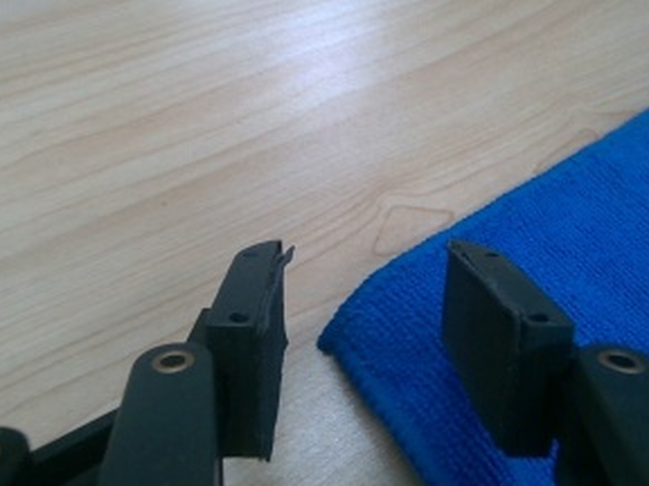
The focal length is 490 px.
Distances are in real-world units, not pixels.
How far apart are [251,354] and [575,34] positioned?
0.22m

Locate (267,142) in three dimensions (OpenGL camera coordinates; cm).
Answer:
(-2.0, 3.4, -16.9)

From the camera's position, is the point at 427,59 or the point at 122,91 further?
the point at 427,59

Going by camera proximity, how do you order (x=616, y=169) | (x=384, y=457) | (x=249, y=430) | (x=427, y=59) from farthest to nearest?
1. (x=427, y=59)
2. (x=616, y=169)
3. (x=384, y=457)
4. (x=249, y=430)

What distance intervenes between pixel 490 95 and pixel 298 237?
102mm

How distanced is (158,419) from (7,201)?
0.398 ft

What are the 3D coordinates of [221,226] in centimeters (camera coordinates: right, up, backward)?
(-3.1, 0.5, -14.8)

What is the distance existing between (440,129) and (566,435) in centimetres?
13.1

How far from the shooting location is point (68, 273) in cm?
13.4

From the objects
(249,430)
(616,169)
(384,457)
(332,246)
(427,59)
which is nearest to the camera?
(249,430)

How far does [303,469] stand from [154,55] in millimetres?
161

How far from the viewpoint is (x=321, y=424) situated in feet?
0.39

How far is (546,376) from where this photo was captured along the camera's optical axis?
0.237 ft

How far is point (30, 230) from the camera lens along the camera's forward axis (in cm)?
14.1

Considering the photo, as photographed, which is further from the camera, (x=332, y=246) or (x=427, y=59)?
(x=427, y=59)

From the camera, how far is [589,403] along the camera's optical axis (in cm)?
6.2

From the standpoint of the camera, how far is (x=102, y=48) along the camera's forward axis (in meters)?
0.19

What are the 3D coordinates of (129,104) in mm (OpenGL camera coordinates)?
(-70, 49, -174)

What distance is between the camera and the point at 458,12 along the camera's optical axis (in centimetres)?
22.5

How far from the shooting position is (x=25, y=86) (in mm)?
175

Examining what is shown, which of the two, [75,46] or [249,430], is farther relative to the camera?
[75,46]

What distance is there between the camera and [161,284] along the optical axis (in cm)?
13.5

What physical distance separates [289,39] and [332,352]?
0.468 feet
